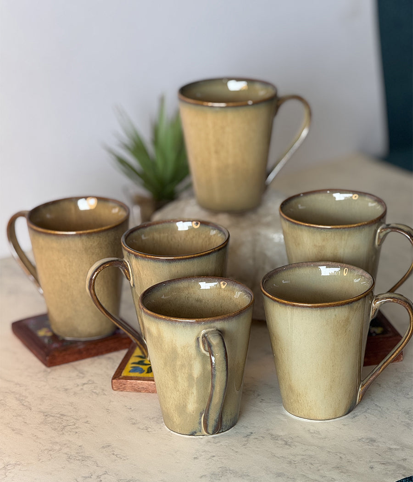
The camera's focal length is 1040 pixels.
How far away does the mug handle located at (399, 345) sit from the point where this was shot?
The camera sees the mug handle located at (399, 345) at a depth of 0.841 m.
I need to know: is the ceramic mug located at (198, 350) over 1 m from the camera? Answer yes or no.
No.
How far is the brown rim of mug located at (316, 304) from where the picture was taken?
From the viewpoint of this photo, the brown rim of mug located at (316, 304) is 0.792 m away.
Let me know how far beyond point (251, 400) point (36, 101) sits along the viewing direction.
The additional distance from the camera to point (36, 101), beyond point (251, 400), is 0.370 m.
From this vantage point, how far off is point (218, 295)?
Point (218, 295) is at a depth of 0.830 m.
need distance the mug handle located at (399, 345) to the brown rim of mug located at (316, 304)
The mug handle located at (399, 345) and the brown rim of mug located at (316, 304) are 0.094 m apart.
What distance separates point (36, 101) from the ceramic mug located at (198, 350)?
The estimated distance from the ceramic mug located at (198, 350) to point (36, 101) is 0.566 m.
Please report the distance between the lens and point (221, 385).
From the viewpoint of this photo, point (221, 385) is 0.791 m away.
